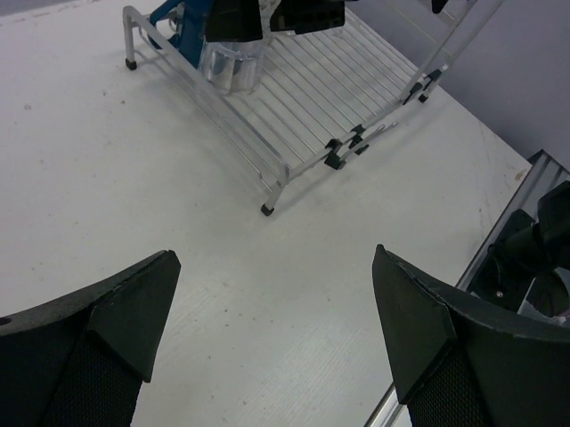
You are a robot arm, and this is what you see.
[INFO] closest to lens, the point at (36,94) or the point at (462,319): The point at (462,319)
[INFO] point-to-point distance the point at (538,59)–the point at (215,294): 68 centimetres
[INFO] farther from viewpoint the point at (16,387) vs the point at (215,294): The point at (215,294)
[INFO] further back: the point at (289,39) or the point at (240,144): The point at (289,39)
